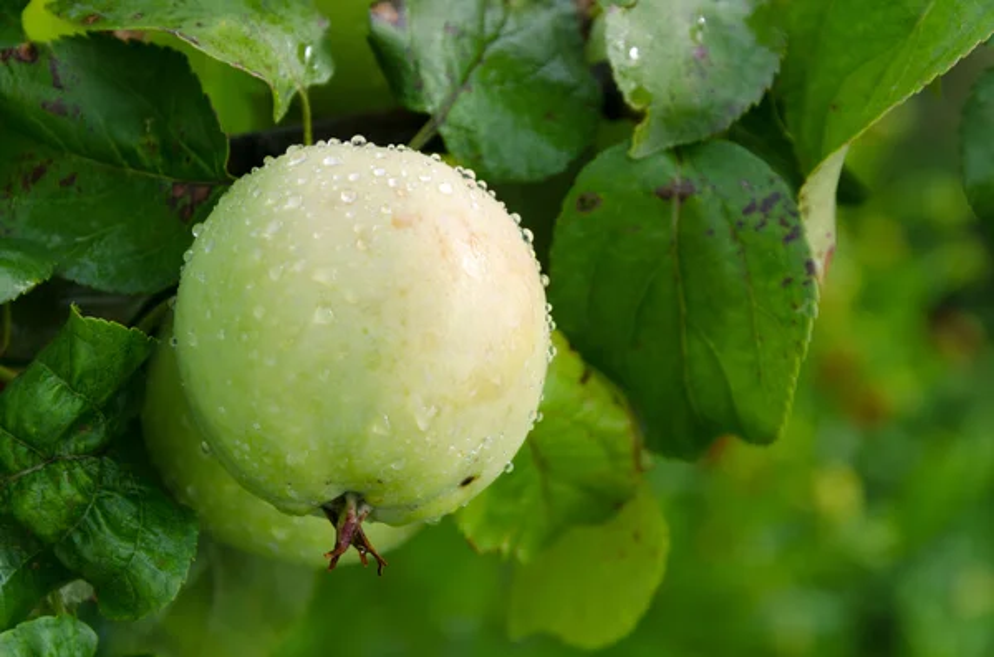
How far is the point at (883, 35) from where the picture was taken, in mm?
384 millimeters

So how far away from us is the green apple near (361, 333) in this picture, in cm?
31.1 centimeters

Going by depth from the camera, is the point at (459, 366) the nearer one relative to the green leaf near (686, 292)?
yes

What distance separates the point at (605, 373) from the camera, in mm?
411 millimeters

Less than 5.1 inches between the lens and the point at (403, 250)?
no

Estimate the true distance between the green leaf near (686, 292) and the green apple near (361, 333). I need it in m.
0.109 meters

